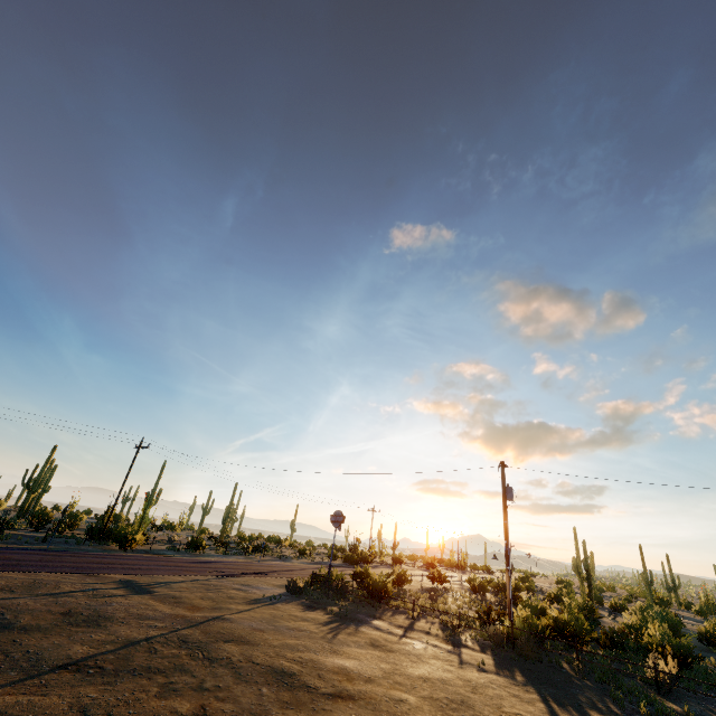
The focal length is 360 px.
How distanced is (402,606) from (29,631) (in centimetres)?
1749

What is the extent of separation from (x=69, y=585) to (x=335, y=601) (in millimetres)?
12546

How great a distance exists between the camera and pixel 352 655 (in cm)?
1132

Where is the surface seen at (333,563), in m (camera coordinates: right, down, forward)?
(-3.14, 26.77, 46.69)

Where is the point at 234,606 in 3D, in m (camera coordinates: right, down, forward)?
(-5.13, 10.32, 14.84)

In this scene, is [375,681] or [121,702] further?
[375,681]

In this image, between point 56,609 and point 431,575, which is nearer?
point 56,609

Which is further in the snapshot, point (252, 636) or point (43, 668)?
point (252, 636)

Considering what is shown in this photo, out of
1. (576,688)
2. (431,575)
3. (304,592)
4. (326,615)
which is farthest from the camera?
(431,575)

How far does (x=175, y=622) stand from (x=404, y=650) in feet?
26.0

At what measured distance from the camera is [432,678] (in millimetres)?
10477

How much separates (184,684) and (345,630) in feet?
25.8

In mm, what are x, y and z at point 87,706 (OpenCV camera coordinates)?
(-4844, 6247, 6418)

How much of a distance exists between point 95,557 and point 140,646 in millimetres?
15877

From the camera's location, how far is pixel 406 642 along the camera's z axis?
13.8 metres

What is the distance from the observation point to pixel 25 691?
6656 mm

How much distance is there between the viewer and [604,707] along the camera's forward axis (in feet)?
34.7

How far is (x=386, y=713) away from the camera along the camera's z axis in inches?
313

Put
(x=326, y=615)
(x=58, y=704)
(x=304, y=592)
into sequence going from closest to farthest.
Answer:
(x=58, y=704), (x=326, y=615), (x=304, y=592)

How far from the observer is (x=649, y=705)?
11.3 m

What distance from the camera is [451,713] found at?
8492mm

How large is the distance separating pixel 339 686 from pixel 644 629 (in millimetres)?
22960

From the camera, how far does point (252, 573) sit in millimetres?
24641
